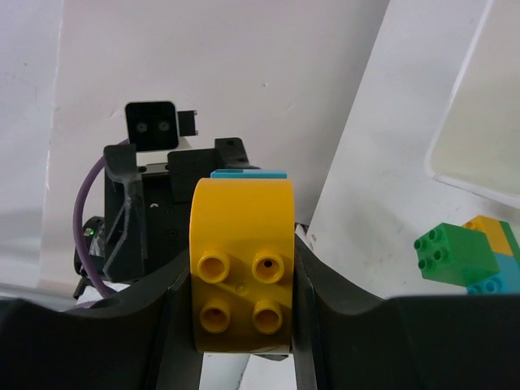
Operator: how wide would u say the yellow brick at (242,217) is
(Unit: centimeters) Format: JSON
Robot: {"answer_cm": 3.2}
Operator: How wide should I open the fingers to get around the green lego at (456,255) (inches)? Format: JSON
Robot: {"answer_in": 2.0}
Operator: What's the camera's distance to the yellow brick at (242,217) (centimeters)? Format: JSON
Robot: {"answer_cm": 10.1}
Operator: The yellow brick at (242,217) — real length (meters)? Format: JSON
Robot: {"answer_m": 0.058}
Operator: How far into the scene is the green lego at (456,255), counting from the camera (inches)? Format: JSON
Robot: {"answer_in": 8.5}
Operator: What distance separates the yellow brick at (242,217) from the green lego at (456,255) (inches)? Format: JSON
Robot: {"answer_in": 7.1}
